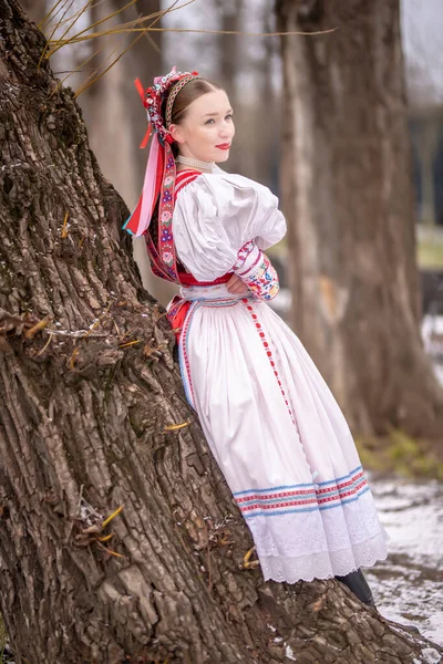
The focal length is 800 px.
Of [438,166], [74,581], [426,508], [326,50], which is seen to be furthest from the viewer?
[438,166]

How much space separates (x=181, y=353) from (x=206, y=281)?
24 cm

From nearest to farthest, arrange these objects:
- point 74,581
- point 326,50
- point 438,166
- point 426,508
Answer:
point 74,581
point 426,508
point 326,50
point 438,166

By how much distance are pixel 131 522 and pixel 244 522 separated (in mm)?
361

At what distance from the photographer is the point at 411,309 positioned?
603 centimetres

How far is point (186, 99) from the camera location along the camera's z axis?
2.54 metres

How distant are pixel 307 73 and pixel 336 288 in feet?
5.24

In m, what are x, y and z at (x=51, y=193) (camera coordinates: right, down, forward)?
(-0.49, -0.40, 2.31)

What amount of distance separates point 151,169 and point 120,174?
6.35 m

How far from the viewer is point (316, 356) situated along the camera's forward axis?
6.15 metres

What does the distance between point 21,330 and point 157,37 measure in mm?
6501

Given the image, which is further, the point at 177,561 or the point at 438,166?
the point at 438,166

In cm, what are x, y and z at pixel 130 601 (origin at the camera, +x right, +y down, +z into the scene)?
(-24, 70, 206)

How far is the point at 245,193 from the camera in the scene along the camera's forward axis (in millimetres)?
2406

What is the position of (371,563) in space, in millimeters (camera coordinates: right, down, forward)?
(460, 711, 2447)

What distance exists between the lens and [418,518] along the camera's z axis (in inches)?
170

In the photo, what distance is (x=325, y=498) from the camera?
239 centimetres

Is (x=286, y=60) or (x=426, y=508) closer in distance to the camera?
(x=426, y=508)

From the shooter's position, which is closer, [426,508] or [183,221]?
[183,221]

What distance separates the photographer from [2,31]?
2312 mm

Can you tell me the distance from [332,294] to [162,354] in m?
3.84

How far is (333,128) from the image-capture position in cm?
589

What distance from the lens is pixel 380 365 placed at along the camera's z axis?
19.8 ft
